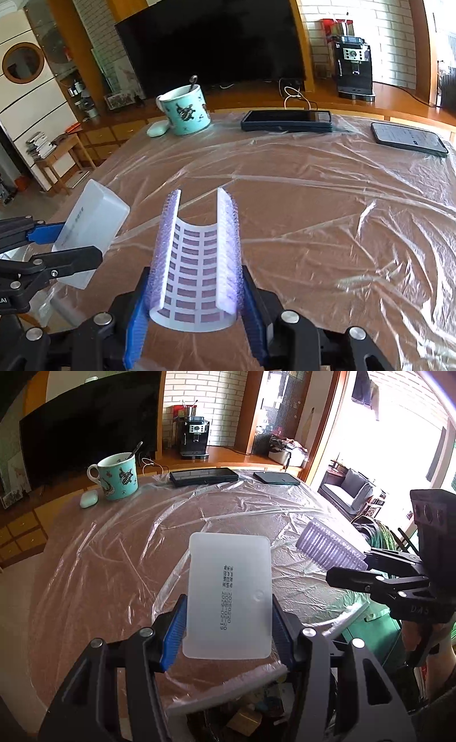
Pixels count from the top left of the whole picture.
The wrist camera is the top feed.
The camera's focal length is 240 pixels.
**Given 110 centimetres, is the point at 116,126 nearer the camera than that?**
Nope.

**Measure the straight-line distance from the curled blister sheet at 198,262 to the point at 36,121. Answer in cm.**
287.7 centimetres.

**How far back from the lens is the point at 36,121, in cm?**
190.6 centimetres.

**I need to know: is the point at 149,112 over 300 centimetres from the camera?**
Nope.

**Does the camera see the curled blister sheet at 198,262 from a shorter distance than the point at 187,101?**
Yep.

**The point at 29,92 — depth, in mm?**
1761 millimetres.

